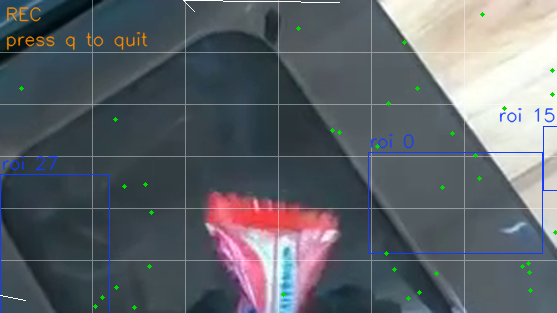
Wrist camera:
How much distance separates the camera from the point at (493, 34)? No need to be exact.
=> About 25 cm.
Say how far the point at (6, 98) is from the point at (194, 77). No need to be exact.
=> About 7 cm.
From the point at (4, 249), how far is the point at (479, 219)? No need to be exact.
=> About 17 cm.
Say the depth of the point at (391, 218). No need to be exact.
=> About 23 cm.
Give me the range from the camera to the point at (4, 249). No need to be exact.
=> About 22 cm.
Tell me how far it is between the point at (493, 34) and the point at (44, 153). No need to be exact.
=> About 17 cm.
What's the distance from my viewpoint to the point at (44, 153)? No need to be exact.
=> About 23 cm.
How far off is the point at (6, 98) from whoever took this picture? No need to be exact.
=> About 23 cm.
